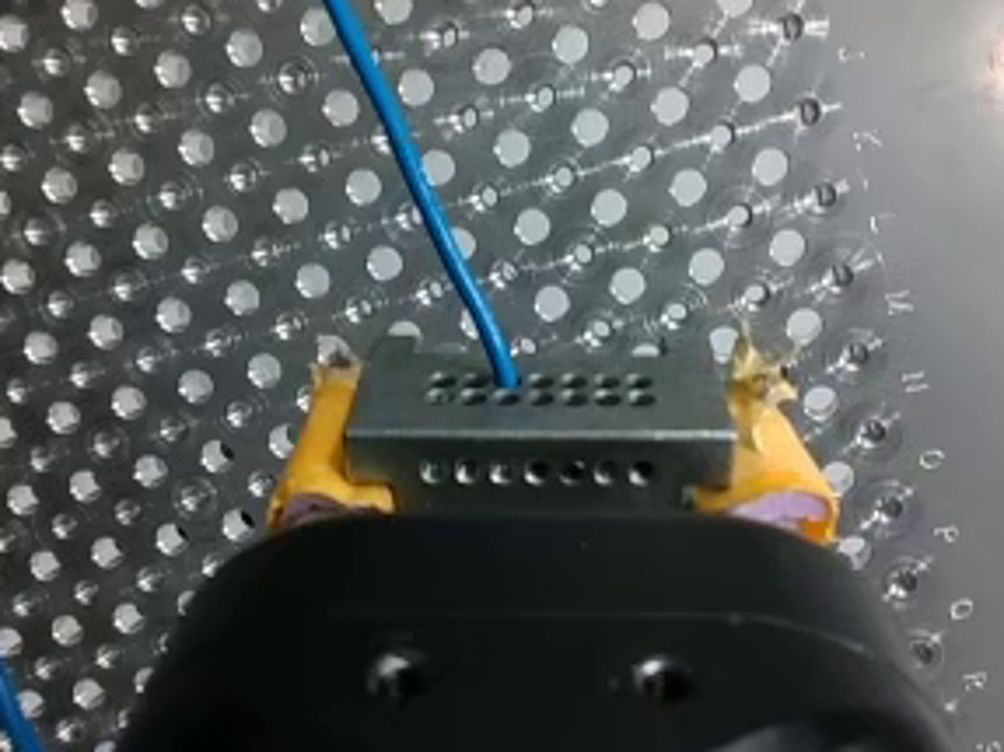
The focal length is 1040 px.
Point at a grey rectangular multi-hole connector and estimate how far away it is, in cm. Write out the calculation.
Pixel: (606, 435)
Opposite edges: (351, 424), (729, 424)
Apparent span = 729 - 351 = 378 px
Real span: about 4.4 cm
Depth = focal length * real span / apparent span = 1040 * 4.4 / 378 = 12.1 cm
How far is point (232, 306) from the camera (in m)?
0.280
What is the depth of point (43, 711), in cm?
31.1
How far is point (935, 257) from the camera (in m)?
0.254
